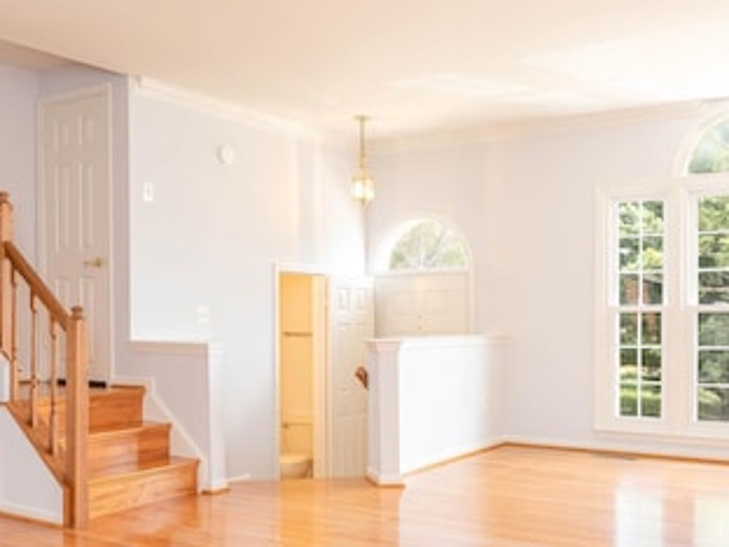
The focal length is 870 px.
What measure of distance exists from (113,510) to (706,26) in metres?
4.51

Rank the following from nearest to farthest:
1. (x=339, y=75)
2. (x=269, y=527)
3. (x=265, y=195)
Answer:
1. (x=269, y=527)
2. (x=339, y=75)
3. (x=265, y=195)

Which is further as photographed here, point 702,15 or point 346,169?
point 346,169

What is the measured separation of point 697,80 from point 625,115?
951mm

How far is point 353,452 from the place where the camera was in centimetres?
819

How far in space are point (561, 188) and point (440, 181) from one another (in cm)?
116

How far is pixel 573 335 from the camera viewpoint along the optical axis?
7.52m

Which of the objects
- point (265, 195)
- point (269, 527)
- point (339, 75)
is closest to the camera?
point (269, 527)

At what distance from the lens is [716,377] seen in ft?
23.1

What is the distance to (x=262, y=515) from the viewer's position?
5.10 meters

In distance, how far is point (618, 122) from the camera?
24.5 feet

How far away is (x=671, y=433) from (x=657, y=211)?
5.96 ft

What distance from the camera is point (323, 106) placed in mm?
7059

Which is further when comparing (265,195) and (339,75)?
(265,195)

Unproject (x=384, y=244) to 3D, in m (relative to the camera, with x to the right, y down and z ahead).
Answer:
(0.19, -0.27, 8.53)

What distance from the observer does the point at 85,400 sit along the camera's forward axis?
15.8 ft

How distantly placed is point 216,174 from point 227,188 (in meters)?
0.16

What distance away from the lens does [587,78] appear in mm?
6378

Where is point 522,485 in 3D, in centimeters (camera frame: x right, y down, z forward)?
(108, 146, 599)

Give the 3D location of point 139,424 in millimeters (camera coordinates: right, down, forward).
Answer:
(-1550, 1037, 5887)

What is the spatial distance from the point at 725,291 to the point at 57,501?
206 inches

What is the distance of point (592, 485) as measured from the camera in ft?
19.7

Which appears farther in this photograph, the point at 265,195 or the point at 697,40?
the point at 265,195
